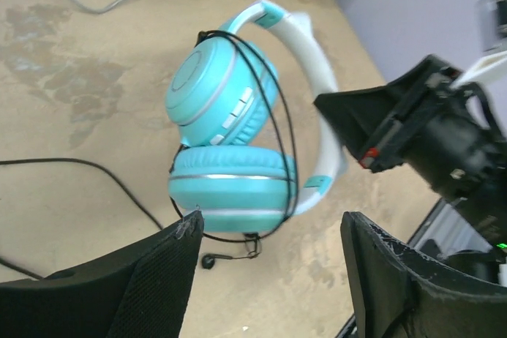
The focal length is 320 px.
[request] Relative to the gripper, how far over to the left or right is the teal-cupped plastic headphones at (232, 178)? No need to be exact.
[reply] Left by 1 in.
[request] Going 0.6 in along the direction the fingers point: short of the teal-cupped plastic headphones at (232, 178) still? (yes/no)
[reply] Yes.
